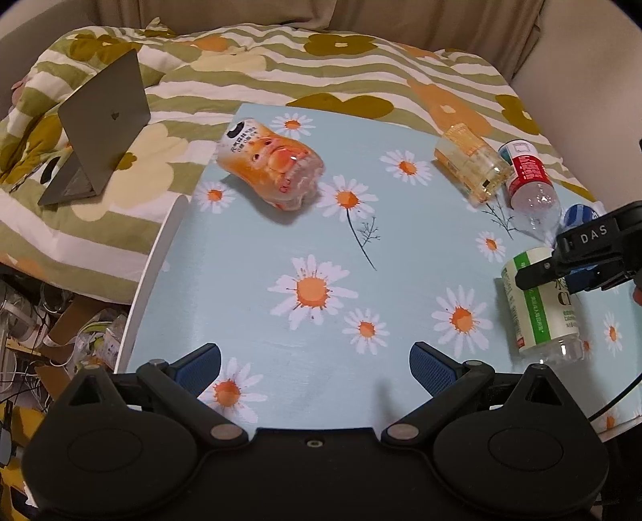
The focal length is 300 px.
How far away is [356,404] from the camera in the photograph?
0.646 ft

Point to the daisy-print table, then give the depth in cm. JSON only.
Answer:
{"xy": [321, 240], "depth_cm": 25.5}

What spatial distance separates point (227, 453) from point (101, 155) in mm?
614

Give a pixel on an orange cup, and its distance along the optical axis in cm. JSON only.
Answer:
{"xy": [273, 161], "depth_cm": 21.9}

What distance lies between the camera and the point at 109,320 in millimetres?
623

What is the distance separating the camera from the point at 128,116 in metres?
0.49

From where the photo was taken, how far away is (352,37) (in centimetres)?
87.6

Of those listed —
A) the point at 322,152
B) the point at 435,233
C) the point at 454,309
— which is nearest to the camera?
the point at 454,309

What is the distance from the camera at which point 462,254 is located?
0.874 ft

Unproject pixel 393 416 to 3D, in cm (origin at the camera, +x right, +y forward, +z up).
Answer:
(5.7, 19.5, -10.0)

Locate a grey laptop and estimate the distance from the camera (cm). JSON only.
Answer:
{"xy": [99, 127], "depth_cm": 40.3}

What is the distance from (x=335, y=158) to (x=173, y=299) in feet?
0.71

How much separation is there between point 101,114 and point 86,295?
0.40 metres

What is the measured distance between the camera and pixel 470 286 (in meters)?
0.25

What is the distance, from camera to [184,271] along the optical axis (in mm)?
214

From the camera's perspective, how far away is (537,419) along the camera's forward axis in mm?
54

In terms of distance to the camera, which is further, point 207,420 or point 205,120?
point 205,120

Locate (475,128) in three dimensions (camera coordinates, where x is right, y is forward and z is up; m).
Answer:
(0.464, 0.698, 0.431)

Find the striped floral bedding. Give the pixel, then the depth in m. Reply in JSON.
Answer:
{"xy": [281, 60], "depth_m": 0.764}

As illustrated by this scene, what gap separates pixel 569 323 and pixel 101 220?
2.328 feet

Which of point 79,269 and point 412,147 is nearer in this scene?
point 412,147
